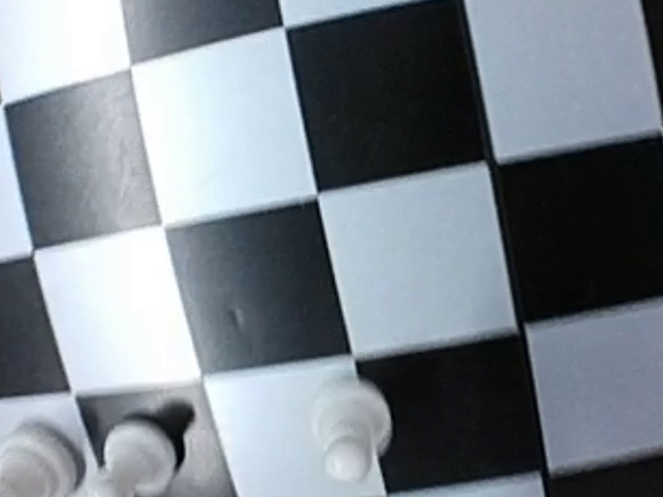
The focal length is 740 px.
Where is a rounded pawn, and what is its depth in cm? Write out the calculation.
Location: (348, 409)
Edge pixels: (314, 428), (389, 428)
Span in the image = 389 - 314 = 75 px
Real span: about 1.5 cm
Distance from the camera = focal length * real span / span in the image = 740 * 1.5 / 75 = 14.8 cm
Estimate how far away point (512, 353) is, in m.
0.14
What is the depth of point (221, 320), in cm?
13.9
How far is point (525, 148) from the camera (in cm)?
13.2
